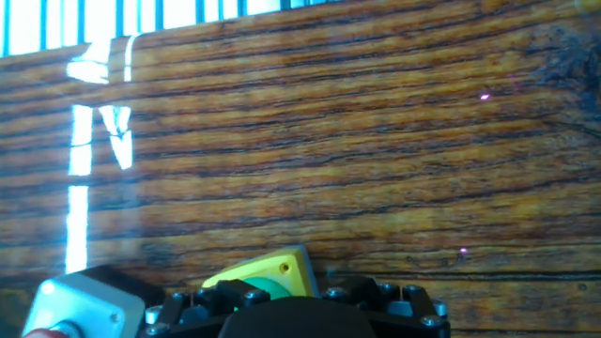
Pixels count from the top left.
[request] Looking at this photo, is pixel <226, 35> farther from the camera than the grey box? Reply YES or NO.
[reply] YES.
[request] Between pixel <549, 277> and pixel <223, 186>, how far is it?
[reply] About 27.6 cm apart.
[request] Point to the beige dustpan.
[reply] I can't spot any beige dustpan.
[request] the depth at pixel <497, 235>?
[reply] Close to 34.1 cm.
